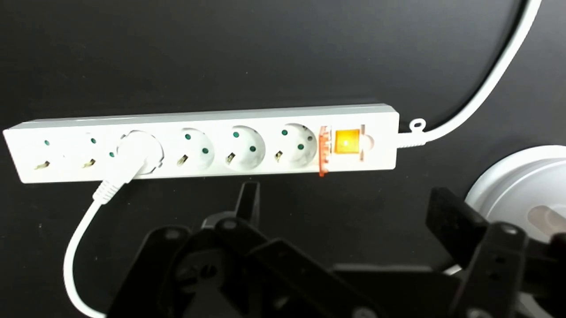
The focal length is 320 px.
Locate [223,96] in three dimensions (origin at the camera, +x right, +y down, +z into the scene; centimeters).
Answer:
(-5.5, -5.7, 29.0)

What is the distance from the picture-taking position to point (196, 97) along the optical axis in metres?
0.29

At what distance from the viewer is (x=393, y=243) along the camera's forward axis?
0.34 metres

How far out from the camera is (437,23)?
0.871 ft

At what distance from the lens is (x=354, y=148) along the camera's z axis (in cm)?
26.7

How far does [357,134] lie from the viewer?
26.3 cm

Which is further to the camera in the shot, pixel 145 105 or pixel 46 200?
pixel 46 200

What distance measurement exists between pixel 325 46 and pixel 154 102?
0.16 m

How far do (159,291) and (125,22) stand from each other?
0.26 m

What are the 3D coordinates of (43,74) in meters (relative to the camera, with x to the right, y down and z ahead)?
(-0.213, -0.076, 0.287)

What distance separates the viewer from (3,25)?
0.27 m

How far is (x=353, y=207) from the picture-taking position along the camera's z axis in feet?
1.07

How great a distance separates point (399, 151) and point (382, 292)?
0.24 meters

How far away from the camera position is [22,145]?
28.4cm

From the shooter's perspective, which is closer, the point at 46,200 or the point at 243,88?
the point at 243,88

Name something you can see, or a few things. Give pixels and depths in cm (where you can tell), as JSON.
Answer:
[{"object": "switch", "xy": [347, 141], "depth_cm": 26.5}, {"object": "plug", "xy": [133, 160], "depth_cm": 27.8}, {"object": "extension cord", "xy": [201, 143]}]

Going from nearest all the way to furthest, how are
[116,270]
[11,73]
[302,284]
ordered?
1. [302,284]
2. [11,73]
3. [116,270]

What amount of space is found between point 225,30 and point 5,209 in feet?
0.97
